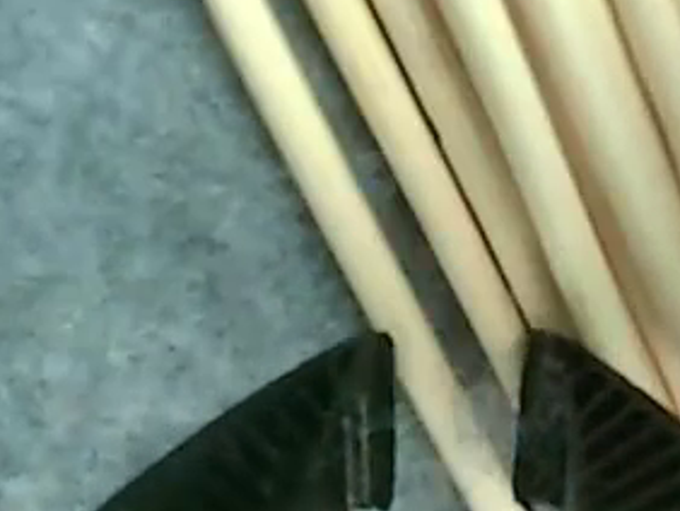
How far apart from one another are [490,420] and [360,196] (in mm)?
32

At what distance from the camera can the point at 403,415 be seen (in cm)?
13.1

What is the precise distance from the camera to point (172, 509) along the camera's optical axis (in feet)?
0.322

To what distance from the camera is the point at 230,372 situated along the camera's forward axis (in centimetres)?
12.9

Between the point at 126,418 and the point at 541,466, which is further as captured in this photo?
the point at 126,418

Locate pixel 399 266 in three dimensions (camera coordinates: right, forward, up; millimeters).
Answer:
(6, 120, -1)

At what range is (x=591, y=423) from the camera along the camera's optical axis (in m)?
0.106

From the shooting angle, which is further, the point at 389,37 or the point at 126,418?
the point at 126,418

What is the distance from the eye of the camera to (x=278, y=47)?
110 millimetres

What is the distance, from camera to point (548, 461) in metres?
0.109

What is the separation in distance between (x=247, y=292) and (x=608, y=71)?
0.156ft

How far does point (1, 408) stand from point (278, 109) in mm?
50

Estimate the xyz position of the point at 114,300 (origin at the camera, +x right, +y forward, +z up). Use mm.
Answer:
(-25, 126, -5)

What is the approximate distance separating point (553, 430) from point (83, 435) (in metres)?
0.056

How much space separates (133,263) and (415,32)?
0.136 ft

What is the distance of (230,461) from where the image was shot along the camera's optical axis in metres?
0.104

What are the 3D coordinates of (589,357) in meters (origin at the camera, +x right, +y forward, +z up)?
(0.027, 0.118, -0.011)

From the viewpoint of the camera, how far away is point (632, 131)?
10.8 centimetres

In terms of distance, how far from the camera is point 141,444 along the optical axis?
134 millimetres

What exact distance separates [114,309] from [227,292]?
0.013 m
